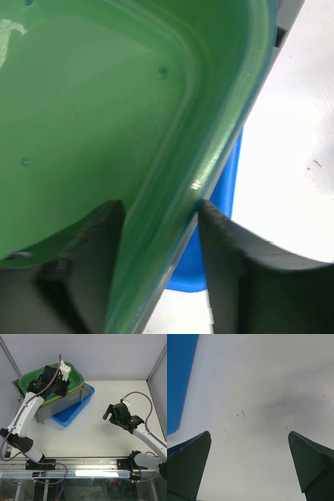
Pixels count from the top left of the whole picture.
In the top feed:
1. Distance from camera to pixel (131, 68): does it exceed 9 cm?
Yes
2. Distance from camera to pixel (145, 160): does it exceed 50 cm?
No
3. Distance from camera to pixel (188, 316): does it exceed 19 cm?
Yes
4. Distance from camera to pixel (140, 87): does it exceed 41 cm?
No
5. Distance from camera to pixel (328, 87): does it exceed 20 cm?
Yes
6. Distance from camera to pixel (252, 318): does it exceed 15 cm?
No
